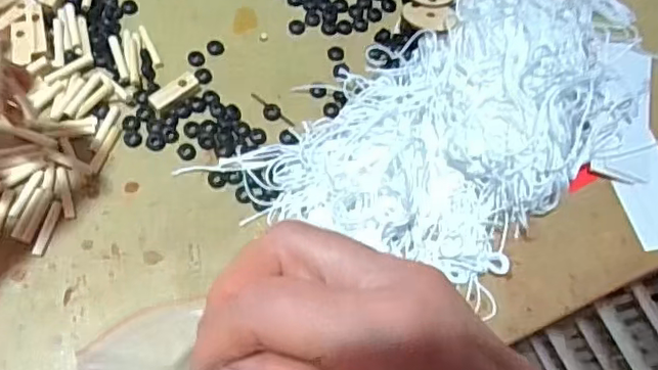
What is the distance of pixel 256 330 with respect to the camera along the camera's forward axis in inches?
7.20

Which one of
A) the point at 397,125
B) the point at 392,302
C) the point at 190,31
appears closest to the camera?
the point at 392,302

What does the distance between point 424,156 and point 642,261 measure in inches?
5.14

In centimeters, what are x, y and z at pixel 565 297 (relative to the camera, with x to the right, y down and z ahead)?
(12.3, 6.0, 33.6)

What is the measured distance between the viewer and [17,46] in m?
0.343

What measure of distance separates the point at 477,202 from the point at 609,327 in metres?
0.307

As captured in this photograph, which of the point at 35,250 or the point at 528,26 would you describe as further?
the point at 528,26

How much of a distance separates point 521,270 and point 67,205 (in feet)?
0.809

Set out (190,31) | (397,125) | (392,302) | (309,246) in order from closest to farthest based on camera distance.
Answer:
(392,302)
(309,246)
(397,125)
(190,31)

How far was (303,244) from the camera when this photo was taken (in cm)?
20.2

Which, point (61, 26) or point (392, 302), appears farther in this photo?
point (61, 26)

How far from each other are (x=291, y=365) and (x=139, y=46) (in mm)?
240

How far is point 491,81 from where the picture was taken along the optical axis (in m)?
0.345

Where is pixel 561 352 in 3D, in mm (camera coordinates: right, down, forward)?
(234, 171, 650)

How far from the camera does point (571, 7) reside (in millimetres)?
385

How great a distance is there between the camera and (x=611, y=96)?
36.3 centimetres

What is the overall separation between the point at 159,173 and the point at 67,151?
5.2 centimetres

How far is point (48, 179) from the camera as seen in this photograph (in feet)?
1.052

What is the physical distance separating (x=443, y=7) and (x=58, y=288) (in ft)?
0.909

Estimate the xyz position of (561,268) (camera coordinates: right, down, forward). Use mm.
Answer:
(123, 45, 343)

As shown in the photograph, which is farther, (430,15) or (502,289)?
(430,15)

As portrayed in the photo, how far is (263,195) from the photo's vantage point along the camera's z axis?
0.337 m

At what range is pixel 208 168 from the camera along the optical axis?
0.341m
